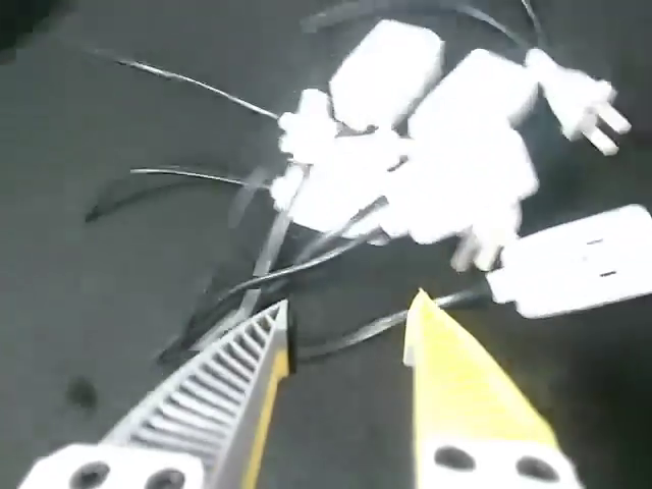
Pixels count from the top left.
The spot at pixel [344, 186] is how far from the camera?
199 millimetres
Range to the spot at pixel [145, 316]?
235 millimetres
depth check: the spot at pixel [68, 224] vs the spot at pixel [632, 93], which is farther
the spot at pixel [68, 224]
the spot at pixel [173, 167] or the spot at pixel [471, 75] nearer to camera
the spot at pixel [471, 75]
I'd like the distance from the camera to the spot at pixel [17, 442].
236 millimetres
